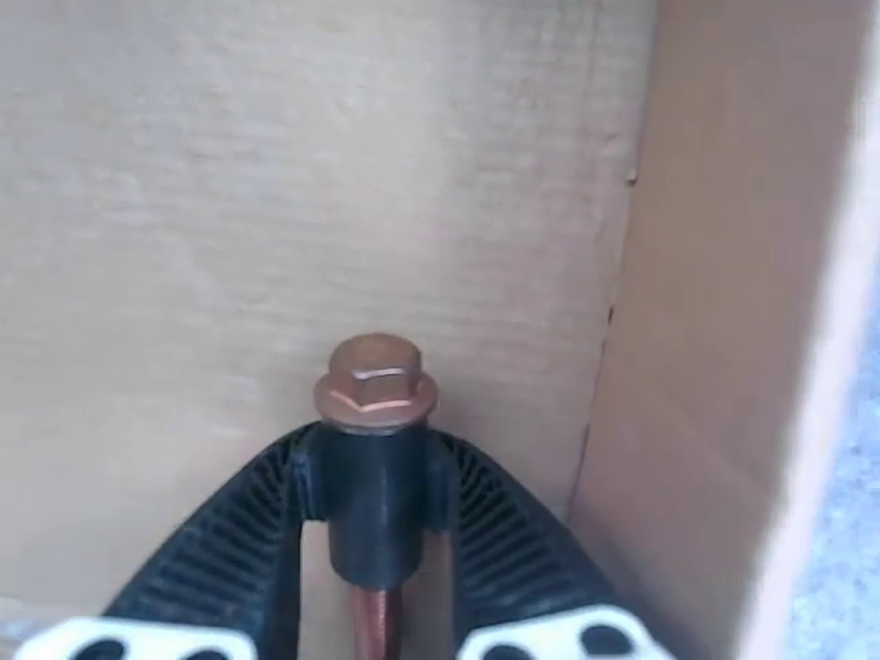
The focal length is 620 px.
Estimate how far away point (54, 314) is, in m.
0.134
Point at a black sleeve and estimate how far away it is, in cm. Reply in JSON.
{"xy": [374, 516], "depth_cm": 11.0}
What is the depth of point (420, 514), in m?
0.115
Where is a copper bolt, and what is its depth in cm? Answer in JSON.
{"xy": [374, 387], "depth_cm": 10.4}
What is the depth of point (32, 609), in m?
0.152
